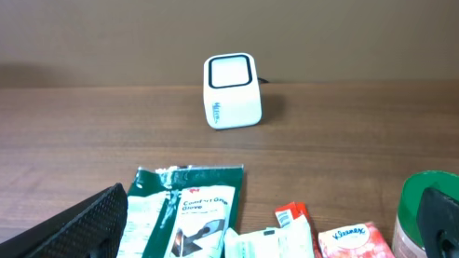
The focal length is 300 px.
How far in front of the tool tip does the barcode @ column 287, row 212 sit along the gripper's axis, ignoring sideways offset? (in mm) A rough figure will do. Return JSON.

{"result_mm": 167}

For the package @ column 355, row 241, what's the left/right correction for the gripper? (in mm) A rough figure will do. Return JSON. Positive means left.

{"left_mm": -70}

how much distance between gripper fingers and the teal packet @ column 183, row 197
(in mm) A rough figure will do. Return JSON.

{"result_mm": 281}

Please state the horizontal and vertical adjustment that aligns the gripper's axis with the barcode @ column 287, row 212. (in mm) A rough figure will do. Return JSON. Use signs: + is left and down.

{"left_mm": -15, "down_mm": 180}

